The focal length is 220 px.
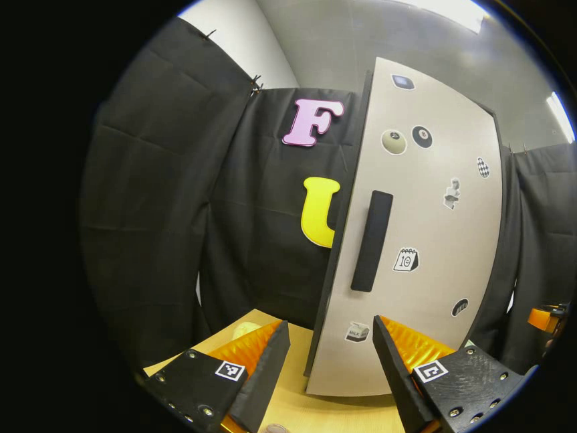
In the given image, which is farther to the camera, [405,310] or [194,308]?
[194,308]

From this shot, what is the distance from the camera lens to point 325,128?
0.971 m

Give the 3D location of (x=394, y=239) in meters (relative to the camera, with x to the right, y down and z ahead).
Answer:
(0.163, 0.042, 0.301)

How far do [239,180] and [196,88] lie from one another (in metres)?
0.644

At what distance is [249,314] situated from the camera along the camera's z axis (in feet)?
3.052

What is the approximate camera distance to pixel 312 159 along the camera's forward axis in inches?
37.87

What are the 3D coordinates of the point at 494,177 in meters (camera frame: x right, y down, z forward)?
(0.418, -0.097, 0.278)

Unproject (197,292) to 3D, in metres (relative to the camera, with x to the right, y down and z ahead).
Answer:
(-0.572, 0.503, 1.134)

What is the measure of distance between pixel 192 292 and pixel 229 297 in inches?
10.63

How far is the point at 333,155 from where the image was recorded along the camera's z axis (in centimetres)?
92.8

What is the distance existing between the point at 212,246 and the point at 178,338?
0.738 m

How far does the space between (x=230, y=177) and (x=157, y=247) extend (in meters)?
0.567

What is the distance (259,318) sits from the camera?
90.5cm

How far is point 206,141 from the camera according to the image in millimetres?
1050

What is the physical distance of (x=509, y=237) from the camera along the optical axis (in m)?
0.580

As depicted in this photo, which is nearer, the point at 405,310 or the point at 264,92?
the point at 405,310

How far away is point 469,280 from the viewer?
280 mm

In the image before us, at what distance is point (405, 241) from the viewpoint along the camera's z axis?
0.299 m

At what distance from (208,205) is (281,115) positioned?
69.8 cm

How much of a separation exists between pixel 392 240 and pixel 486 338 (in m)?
1.016
